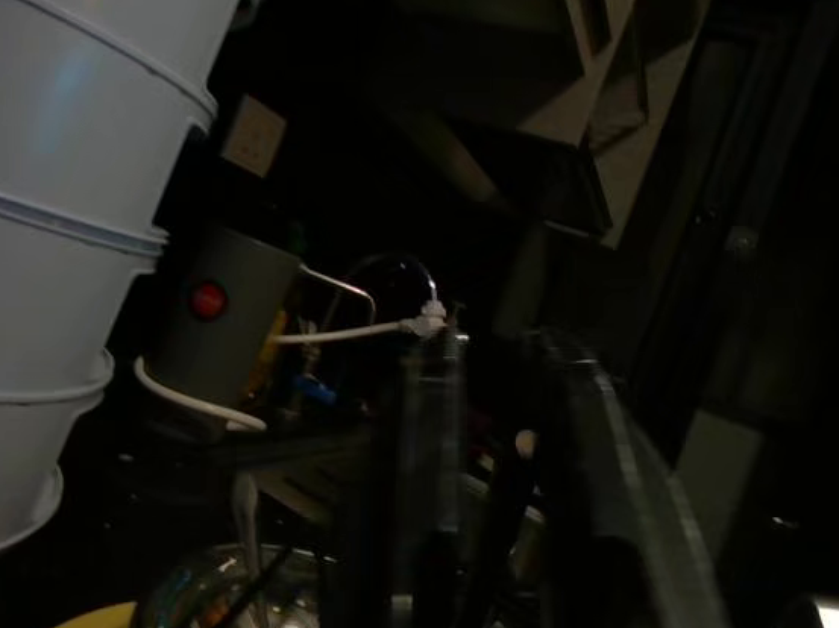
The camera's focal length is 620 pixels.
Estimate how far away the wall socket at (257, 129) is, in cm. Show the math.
Physical size ≈ 8.5 cm
Endpoints: (243, 167), (266, 107)
Size in the image = √((266 − 243)² + (167 − 107)²) = 64 px
Depth = focal length × physical size / size in the image = 620 × 8.5 / 64 = 82.3 cm
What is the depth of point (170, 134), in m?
0.387
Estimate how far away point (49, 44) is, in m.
0.315
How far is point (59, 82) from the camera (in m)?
0.320
